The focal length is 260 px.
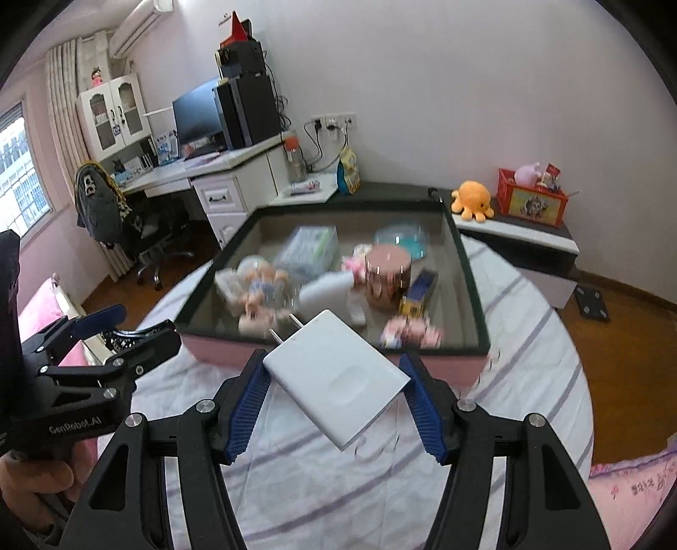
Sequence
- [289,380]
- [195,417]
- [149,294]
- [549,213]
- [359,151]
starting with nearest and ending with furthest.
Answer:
[195,417]
[289,380]
[549,213]
[359,151]
[149,294]

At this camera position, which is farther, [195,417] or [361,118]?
[361,118]

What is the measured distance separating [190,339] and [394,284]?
0.20 metres

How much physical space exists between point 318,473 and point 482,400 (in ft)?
0.48

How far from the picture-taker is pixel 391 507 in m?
0.13

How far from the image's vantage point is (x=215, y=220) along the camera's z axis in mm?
1204

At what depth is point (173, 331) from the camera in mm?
138

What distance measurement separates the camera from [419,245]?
1.026 feet

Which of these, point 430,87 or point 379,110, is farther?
point 379,110

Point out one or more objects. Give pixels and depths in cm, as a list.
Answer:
- office chair [148, 229]: 141.2 cm
- plastic packet [309, 250]: 30.7 cm
- flat white charger plug [334, 377]: 9.8 cm
- low cabinet [521, 233]: 84.6 cm
- desk [220, 169]: 97.0 cm
- copper tin [387, 271]: 23.3 cm

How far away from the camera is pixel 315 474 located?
0.529ft

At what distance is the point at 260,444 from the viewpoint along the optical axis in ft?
0.60

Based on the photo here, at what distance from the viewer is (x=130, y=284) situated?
172.2 centimetres

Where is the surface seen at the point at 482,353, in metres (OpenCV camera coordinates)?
(0.107, 0.045, 0.161)

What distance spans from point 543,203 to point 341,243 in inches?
41.79

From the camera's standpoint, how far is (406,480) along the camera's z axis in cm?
14.7

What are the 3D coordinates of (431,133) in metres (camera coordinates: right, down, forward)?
(0.472, -0.751, 1.029)

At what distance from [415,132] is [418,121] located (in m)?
0.06
